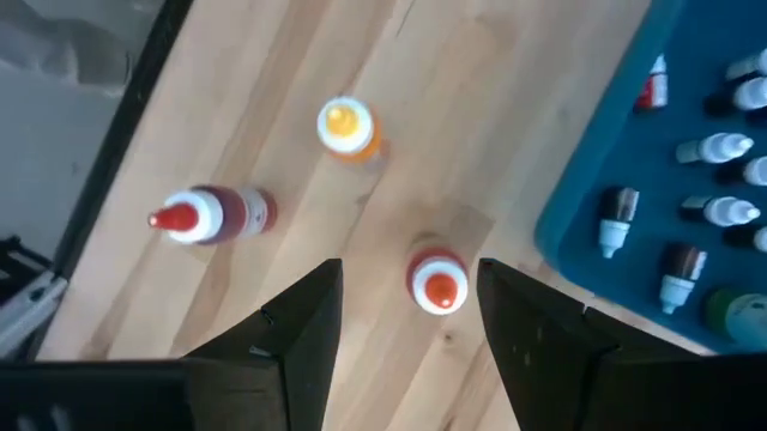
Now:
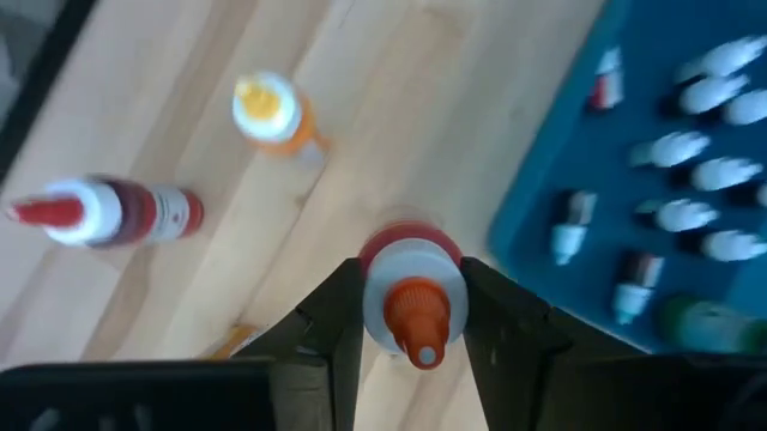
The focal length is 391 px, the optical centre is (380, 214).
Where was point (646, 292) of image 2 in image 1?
[691, 284]
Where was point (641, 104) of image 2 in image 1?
[691, 102]
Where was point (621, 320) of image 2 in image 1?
[667, 310]
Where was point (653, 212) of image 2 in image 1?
[703, 207]
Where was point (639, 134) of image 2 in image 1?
[688, 132]
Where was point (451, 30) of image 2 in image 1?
[501, 37]
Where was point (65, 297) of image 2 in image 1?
[161, 285]
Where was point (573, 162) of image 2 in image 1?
[620, 160]
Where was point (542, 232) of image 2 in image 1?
[591, 225]
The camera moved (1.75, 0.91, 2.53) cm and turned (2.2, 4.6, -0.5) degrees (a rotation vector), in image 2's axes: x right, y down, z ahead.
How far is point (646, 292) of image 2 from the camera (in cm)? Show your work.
Match in image 1: (691, 284)
Lens distortion: small
With the camera's turn undone = (691, 284) rotated by (-2.2, -4.6, 0.5) degrees = (644, 298)
Shift in y = 298 - 292 = 6 px, too small to triangulate
Depth ≈ 24.3 cm
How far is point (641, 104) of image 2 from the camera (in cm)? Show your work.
Match in image 1: (691, 102)
Lens distortion: small
With the camera's turn undone = (691, 102) rotated by (-2.2, -4.6, 0.5) degrees = (641, 126)
Shift in y = 126 - 104 = 22 px
Pixels from centre = 126 - 214 = -88 px
Depth = (focal length × move down - pixels from centre × move ahead) / shift = (391 × 0.91 - (-88) × 2.53) / 22 = (355.81 - (-222.64)) / 22 = 578.45 / 22 = 26.3 cm
